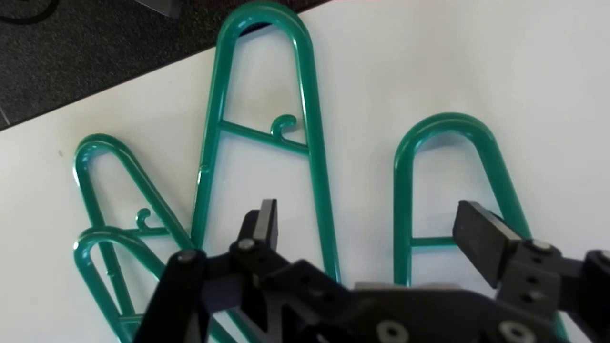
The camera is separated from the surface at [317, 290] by 3.5 inches.
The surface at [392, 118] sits 6.1 inches from the camera.
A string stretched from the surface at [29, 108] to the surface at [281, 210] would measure 50.4 inches.
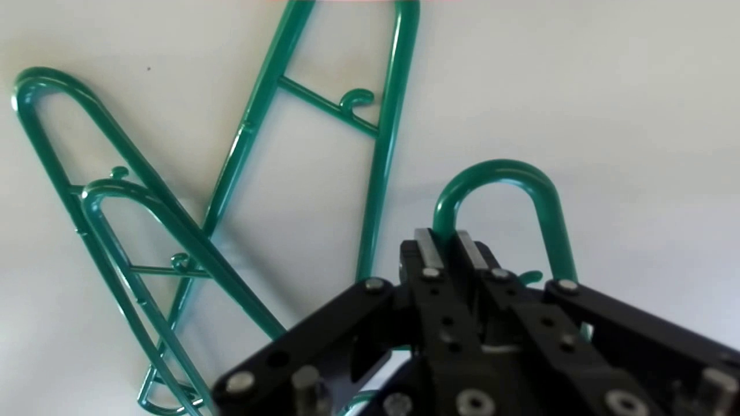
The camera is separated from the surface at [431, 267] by 5.1 inches.
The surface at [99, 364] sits 12.9 inches from the camera.
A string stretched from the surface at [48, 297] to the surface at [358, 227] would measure 9.1 inches.
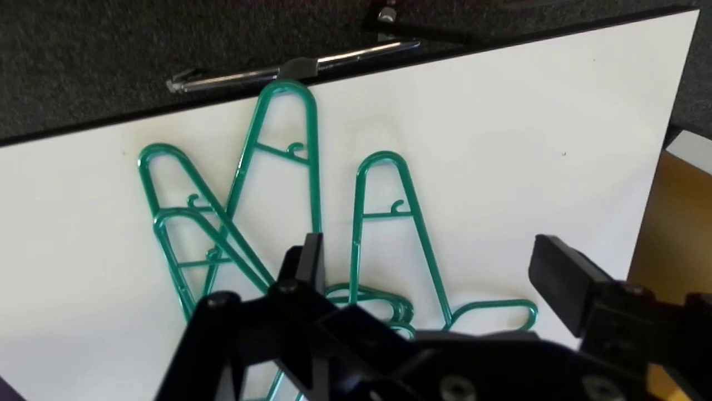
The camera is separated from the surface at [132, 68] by 38.7 inches.
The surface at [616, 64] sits 12.1 inches from the camera.
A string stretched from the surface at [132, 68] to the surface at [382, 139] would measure 36.6 inches.
